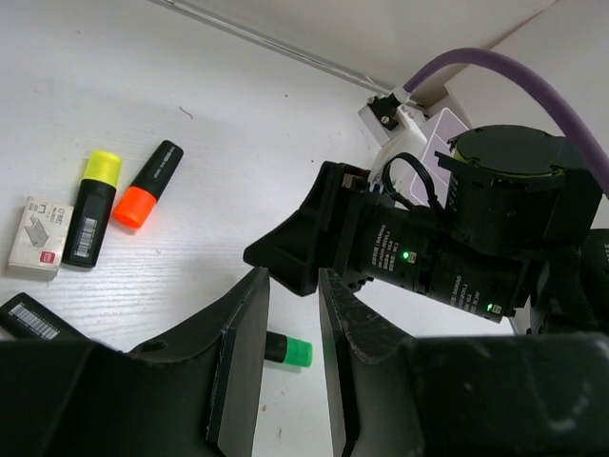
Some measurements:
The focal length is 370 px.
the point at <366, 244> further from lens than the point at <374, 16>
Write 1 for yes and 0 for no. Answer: 0
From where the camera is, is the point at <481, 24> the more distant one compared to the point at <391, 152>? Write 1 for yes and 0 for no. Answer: 1
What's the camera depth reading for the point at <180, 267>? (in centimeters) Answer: 34.4
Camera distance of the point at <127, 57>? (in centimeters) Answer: 40.2
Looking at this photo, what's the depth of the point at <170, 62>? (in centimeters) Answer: 43.8
